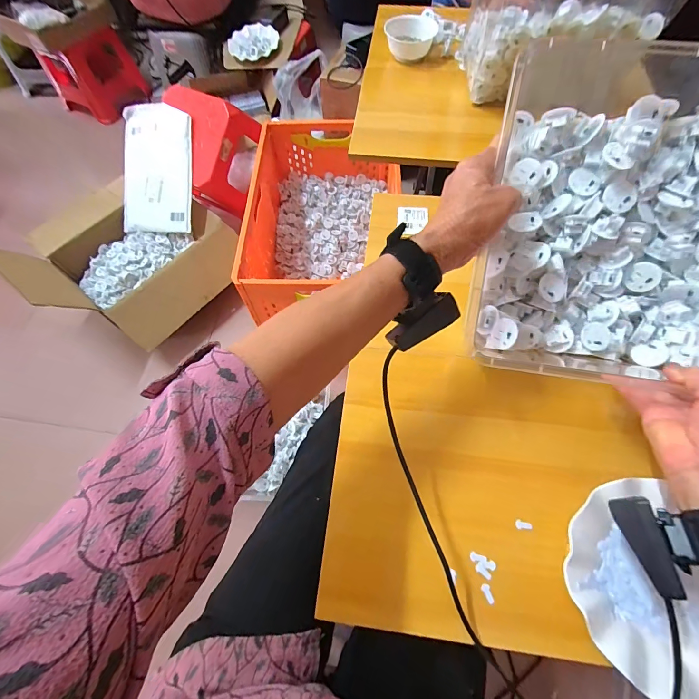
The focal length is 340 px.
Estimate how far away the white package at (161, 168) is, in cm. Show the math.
Endpoints: (157, 103), (158, 233)
Actual span ≈ 37.7 cm
Span in the image = sqrt((158 - 157)^2 + (233 - 103)^2) = 130 px
Distance from the camera = focal length * actual span / span in the image = 340 * 37.7 / 130 = 98.6 cm
